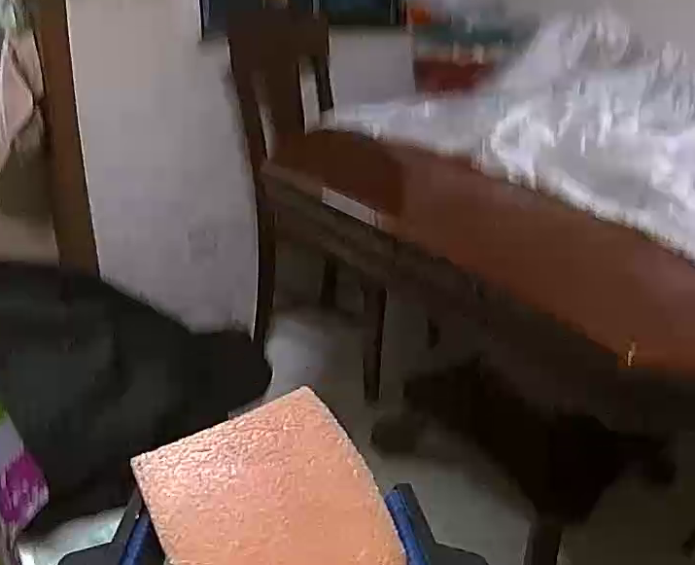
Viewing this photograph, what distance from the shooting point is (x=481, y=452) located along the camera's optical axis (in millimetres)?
1124

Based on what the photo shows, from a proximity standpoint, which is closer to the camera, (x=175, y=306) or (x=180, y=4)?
(x=180, y=4)

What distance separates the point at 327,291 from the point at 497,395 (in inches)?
32.82

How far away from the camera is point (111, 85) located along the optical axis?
1.365m

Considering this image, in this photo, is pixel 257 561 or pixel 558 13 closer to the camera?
pixel 257 561

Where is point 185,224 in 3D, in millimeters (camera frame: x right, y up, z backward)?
(-456, 170, -1648)

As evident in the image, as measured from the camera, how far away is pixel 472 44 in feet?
5.575

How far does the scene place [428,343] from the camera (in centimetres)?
180.4

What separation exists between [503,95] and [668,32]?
543 mm

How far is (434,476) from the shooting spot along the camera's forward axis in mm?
1301

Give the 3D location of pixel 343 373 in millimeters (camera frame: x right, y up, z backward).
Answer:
(-10, -255, -1665)

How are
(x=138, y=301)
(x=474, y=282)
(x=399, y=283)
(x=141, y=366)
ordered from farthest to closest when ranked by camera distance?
(x=138, y=301) → (x=141, y=366) → (x=399, y=283) → (x=474, y=282)

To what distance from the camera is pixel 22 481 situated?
2.642 feet

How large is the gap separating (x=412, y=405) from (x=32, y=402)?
0.834 m

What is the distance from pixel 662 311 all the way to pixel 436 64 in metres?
1.492

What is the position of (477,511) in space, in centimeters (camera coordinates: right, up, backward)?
(29.3, -48.6, -121.0)

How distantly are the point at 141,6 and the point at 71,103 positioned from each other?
305mm

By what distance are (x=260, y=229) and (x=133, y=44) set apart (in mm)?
609

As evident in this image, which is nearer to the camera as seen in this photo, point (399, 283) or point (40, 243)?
point (399, 283)

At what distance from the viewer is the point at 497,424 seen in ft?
3.843

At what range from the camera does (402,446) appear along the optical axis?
1.369 metres

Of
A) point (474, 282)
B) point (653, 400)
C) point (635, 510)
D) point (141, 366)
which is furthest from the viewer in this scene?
point (141, 366)

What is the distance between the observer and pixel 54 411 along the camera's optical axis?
1161mm
